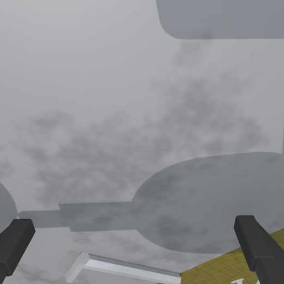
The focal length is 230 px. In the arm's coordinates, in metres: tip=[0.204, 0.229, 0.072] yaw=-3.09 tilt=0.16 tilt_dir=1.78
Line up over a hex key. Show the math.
Hex key: pixel (120, 269)
Spot straight below the gripper: (135, 214)
Gap right in the picture ≈ -0.012 m
Gap up in the picture ≈ -0.049 m
Picture right, in the arm's axes = (cos(yaw), sin(yaw)) = (cos(-3.09), sin(-3.09)) = (-0.999, -0.052)
Picture up, in the arm's axes = (-sin(yaw), cos(yaw)) = (0.052, -0.999)
Move = gap right × picture right + gap up × picture up = -0.012 × (-0.999, -0.052) + (-0.049) × (0.052, -0.999) = (0.009, 0.050) m
New position = tip + move = (0.204, 0.229) + (0.009, 0.050) = (0.213, 0.279) m
Distance to move = √(0.009² + 0.050²) = 0.051 m
Lined up to begin with (within 0.02 m)? 0.051 ≥ 0.02, so no
